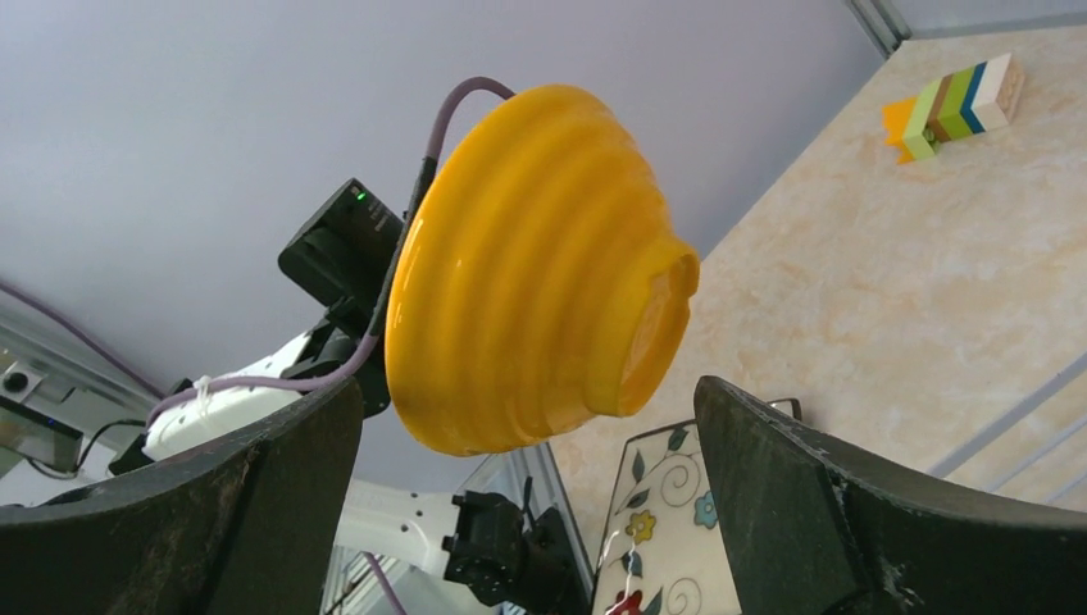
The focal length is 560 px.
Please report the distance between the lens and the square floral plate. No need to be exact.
~525 millimetres
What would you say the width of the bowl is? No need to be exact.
~89 millimetres
